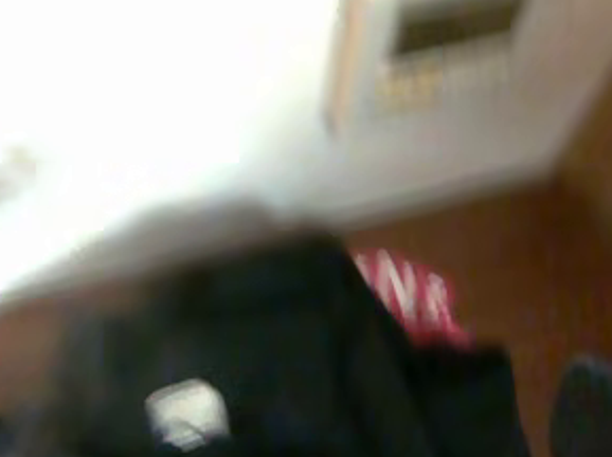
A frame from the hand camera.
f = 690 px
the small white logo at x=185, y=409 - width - 3.8 centimetres
